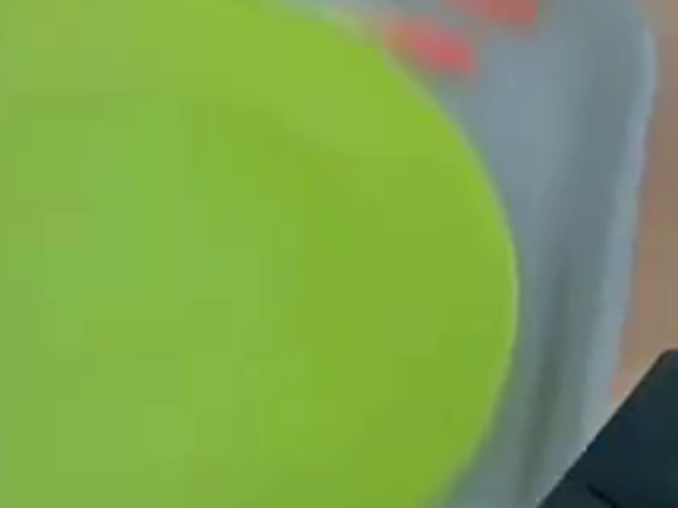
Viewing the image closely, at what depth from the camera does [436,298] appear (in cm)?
35.0

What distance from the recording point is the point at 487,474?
332mm

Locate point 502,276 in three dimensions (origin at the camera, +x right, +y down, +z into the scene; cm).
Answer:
(5.8, 0.8, 35.5)

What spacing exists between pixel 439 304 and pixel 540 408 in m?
0.050

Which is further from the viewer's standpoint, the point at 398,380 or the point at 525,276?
the point at 525,276

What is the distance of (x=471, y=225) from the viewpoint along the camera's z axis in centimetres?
36.6

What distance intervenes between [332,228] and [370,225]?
0.042ft

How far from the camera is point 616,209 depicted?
0.409m

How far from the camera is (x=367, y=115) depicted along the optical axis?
1.262ft

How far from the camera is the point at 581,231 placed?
401 millimetres

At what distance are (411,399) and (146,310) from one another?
3.40 inches

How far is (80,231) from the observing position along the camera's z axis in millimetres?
354

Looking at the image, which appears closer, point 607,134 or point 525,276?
point 525,276

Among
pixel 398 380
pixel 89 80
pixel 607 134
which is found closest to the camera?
pixel 398 380

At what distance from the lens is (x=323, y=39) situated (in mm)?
394

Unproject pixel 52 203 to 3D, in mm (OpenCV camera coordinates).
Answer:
(-88, -17, 358)

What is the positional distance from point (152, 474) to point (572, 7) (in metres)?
0.302
